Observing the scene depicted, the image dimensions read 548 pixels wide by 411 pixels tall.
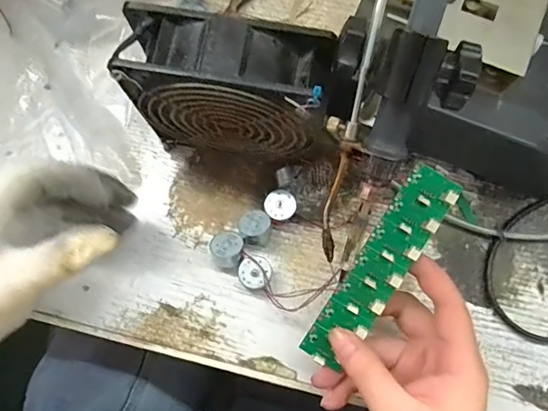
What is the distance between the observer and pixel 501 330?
31.8 centimetres

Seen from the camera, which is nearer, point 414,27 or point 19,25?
point 414,27

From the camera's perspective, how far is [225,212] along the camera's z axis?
34.0cm

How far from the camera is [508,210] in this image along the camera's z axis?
13.36 inches

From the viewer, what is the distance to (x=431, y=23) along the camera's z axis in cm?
19.4

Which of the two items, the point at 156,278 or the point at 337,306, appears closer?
the point at 337,306

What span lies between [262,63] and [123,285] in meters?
0.190

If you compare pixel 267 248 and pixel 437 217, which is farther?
pixel 267 248

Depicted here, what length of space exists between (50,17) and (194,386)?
1.233ft

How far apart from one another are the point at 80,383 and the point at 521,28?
0.427m

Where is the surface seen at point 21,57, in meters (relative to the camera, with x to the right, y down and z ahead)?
(-0.207, -0.121, 0.365)

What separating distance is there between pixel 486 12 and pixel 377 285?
183 millimetres

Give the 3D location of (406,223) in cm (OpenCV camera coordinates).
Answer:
(8.0, 1.1, 26.7)

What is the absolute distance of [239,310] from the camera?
1.063 feet

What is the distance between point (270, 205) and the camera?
0.328 m

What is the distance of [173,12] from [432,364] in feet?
0.824

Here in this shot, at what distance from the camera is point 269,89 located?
9.31 inches

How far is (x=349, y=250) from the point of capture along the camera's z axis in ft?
0.805

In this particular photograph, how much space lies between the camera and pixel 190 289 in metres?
0.327

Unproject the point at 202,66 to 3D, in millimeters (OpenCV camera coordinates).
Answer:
(-38, -74, 237)

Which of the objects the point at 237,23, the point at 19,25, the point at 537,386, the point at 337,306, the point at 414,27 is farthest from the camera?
the point at 19,25

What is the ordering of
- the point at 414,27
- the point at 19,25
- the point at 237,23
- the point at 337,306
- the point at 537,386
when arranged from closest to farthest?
the point at 414,27 → the point at 237,23 → the point at 337,306 → the point at 537,386 → the point at 19,25

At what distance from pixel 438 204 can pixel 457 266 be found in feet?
0.297
